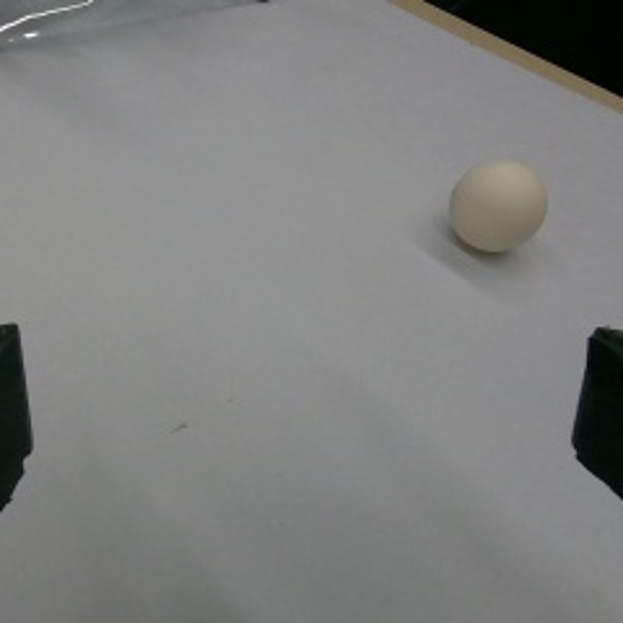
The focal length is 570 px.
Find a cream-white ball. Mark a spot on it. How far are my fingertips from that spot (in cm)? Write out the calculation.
Where the fingertips would meet: pixel (298, 343), depth ≈ 11.2 cm
Cream-white ball: pixel (499, 198), depth ≈ 23.2 cm
Forward = object depth − fingertip depth = 23.2 − 11.2 = 12.0 cm
Right of the fingertips ≈ 9.3 cm
Down from the fingertips ≈ -5.3 cm
Straight-line distance = √(forward² + right² + down²) = √(12.0² + 9.3² + (-5.3)²) = 16.1 cm
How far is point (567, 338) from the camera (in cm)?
22.4
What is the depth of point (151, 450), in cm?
16.7
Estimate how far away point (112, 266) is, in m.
0.215
